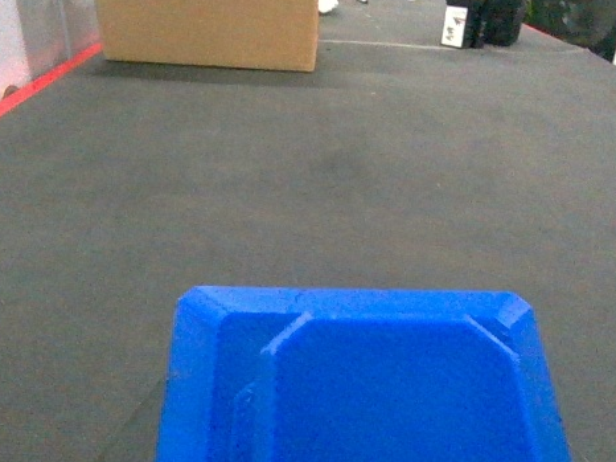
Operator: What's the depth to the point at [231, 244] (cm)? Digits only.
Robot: 53.4
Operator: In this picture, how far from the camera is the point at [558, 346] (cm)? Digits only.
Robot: 43.0
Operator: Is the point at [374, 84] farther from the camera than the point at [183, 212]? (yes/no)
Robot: Yes.
